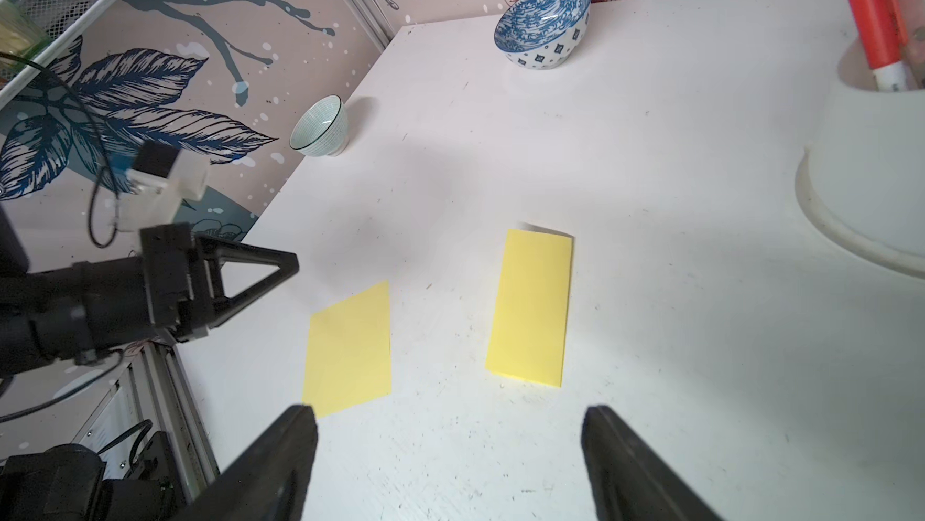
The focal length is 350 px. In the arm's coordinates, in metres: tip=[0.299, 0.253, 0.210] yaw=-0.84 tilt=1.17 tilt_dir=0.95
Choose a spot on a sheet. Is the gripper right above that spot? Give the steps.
Sheet: at (350, 351)
Spot straight below the gripper: (584, 477)
Error right in the picture ≈ -0.225 m
Error up in the picture ≈ 0.112 m
Picture right, in the arm's axes = (cos(yaw), sin(yaw)) = (cos(-0.84), sin(-0.84)) = (0.667, -0.745)
Picture up, in the arm's axes = (-sin(yaw), cos(yaw)) = (0.745, 0.667)
Move = error right × picture right + error up × picture up = -0.225 × (0.667, -0.745) + 0.112 × (0.745, 0.667) = (-0.067, 0.242) m
Target = tip + move = (0.299, 0.253) + (-0.067, 0.242) = (0.232, 0.495) m
Distance to move = √((-0.067)² + 0.242²) = 0.251 m
Lined up (within 0.02 m)? 0.251 ≥ 0.02, so no
